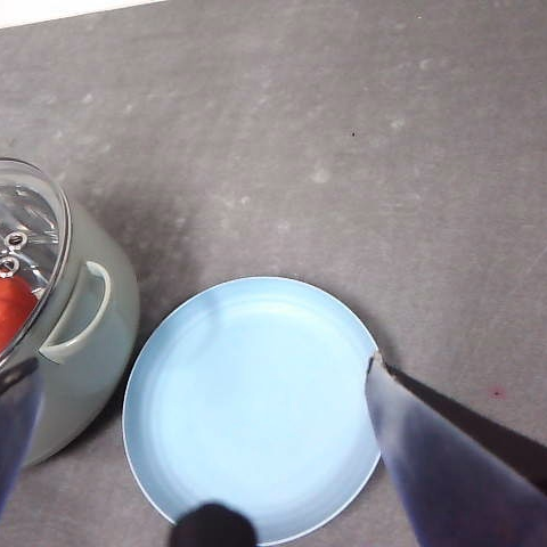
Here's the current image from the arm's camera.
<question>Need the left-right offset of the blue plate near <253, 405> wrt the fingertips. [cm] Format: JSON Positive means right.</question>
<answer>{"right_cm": 3.8}</answer>
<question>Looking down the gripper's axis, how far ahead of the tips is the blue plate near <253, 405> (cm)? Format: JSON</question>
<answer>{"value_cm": 21.5}</answer>
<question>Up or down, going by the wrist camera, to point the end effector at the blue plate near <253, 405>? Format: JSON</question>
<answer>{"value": "down"}</answer>
